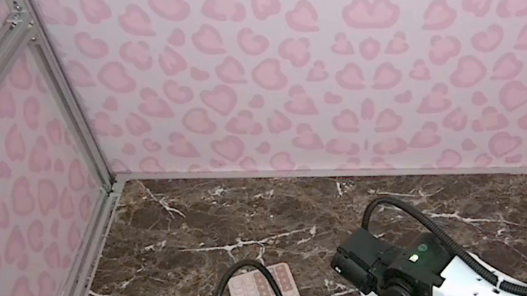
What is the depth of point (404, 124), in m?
1.175
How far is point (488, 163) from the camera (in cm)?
126.1
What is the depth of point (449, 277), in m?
0.569
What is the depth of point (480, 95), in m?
1.119
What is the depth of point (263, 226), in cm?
114.3
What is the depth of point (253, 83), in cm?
109.4
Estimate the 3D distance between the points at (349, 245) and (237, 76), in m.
0.565
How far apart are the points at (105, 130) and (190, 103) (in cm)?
20.5
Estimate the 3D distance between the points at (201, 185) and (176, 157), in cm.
9.2
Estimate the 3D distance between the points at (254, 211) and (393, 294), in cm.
63.4
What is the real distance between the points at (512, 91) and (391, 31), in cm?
29.0
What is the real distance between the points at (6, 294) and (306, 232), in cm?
54.7
